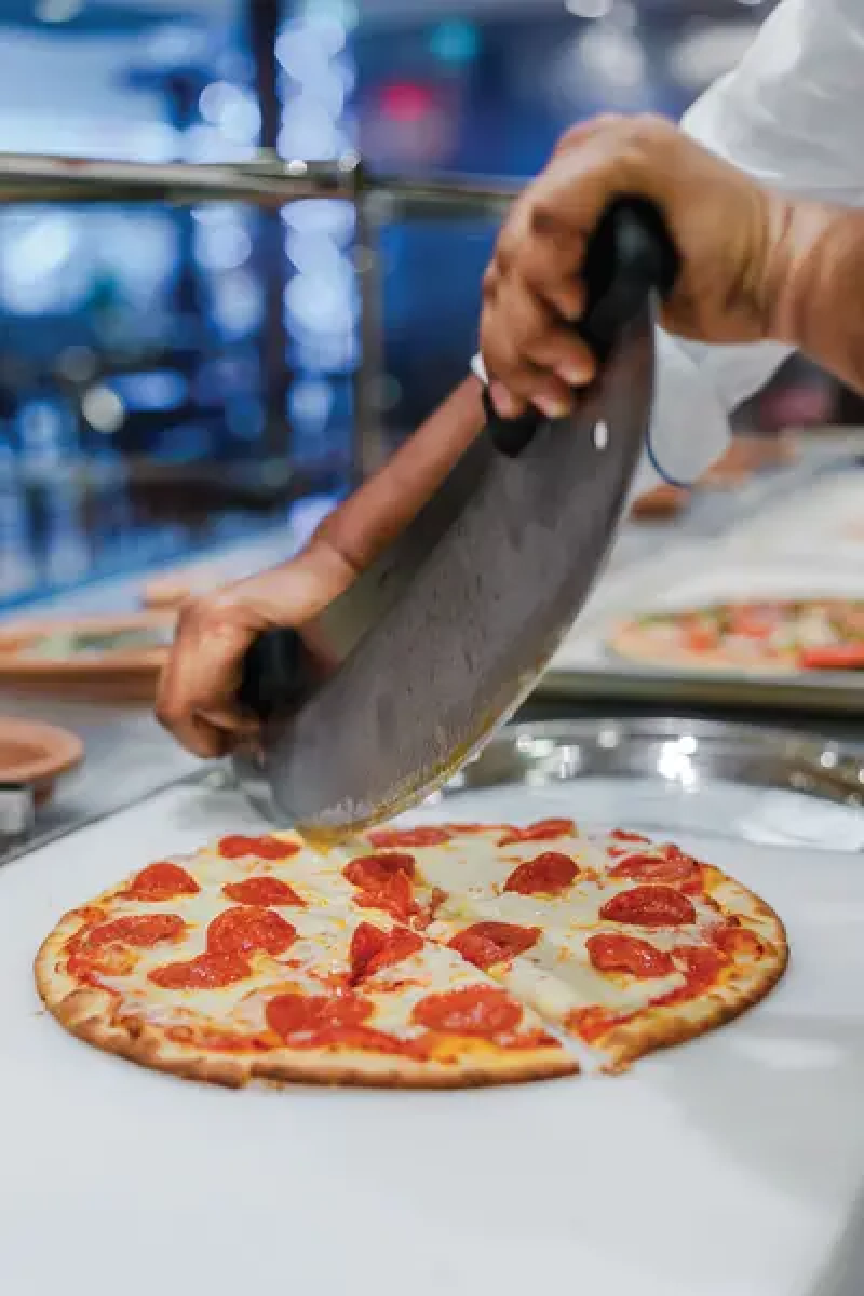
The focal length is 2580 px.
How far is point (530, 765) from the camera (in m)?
1.457
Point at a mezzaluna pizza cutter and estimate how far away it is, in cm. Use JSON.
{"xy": [465, 579], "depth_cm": 110.0}
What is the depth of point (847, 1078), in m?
1.031
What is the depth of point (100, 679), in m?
1.607
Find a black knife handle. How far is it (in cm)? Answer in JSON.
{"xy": [608, 294], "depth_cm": 96.6}
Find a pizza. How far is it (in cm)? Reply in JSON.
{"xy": [413, 955], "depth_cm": 113.9}
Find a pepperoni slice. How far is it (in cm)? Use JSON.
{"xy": [469, 1011], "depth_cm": 107.5}
